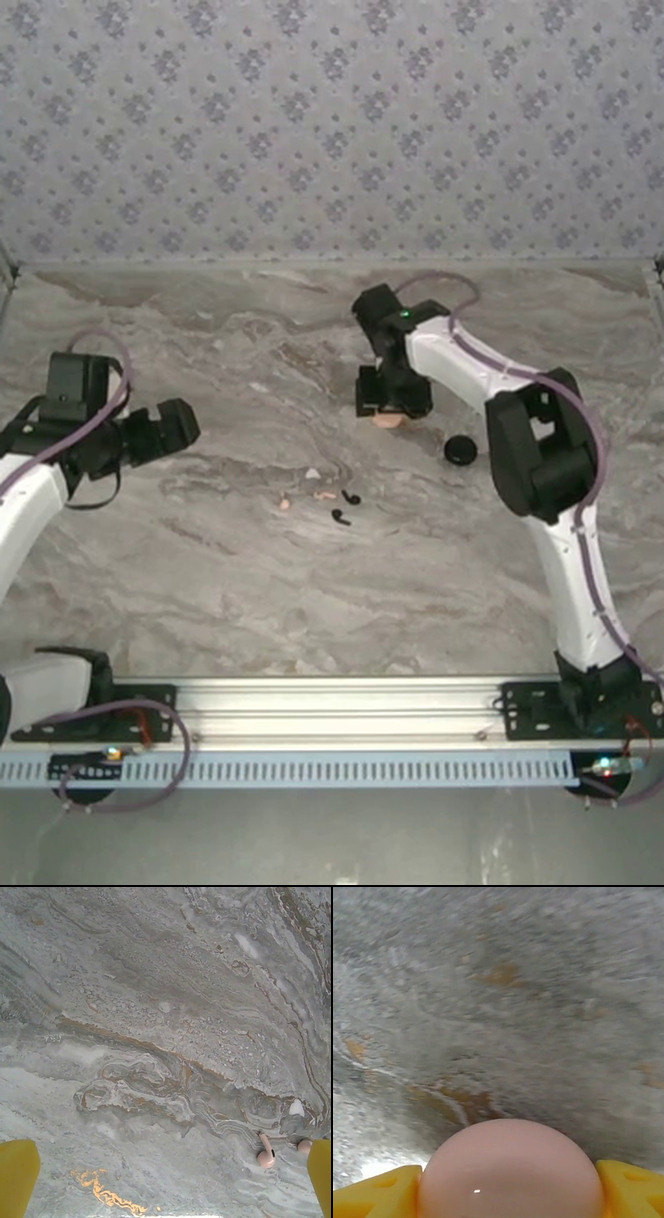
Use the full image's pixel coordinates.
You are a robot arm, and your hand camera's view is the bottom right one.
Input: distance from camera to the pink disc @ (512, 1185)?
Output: 77 mm.
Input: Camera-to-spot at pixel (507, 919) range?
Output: 83 mm.
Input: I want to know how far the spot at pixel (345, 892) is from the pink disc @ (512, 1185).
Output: 85 mm.
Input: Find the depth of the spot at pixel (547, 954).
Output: 84 mm.
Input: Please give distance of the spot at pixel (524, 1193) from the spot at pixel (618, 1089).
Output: 39 mm.
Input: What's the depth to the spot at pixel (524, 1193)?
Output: 77 mm.
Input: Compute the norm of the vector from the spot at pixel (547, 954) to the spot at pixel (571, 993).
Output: 12 mm.
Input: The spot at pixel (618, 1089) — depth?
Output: 91 mm.
